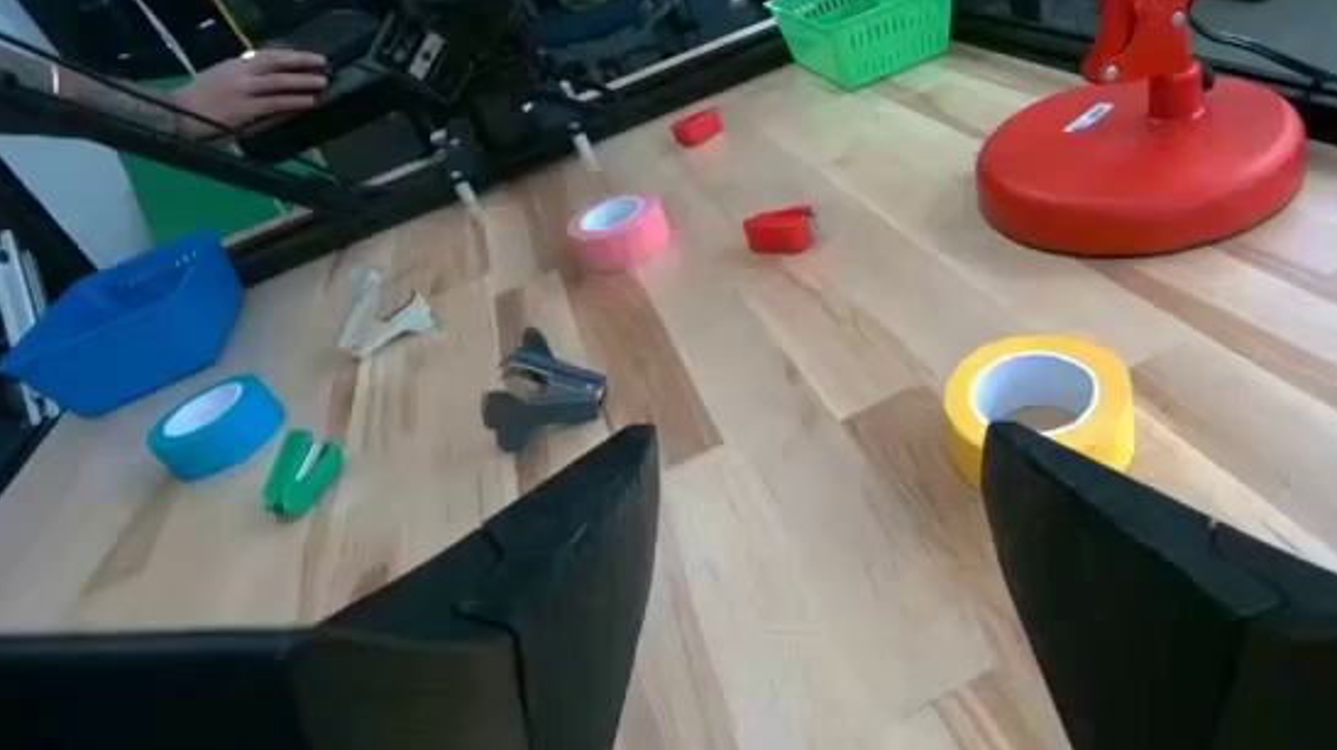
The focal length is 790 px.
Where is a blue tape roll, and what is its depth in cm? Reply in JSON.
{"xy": [218, 426], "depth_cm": 42.3}
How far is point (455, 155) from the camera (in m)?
0.69
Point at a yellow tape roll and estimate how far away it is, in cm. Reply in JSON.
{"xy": [1027, 370], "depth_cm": 28.0}
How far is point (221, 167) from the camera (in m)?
0.61
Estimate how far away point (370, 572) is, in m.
0.33
